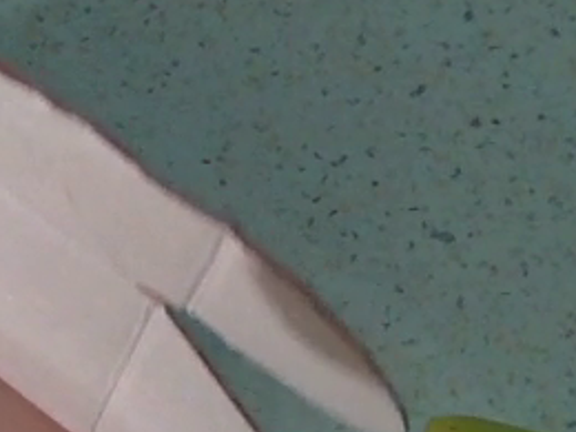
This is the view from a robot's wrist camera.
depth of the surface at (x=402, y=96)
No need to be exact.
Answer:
28 cm
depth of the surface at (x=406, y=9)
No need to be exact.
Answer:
29 cm
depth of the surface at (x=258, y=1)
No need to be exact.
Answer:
28 cm
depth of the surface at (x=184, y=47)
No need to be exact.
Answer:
28 cm
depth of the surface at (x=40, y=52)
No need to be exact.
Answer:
27 cm
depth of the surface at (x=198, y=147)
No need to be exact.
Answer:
27 cm
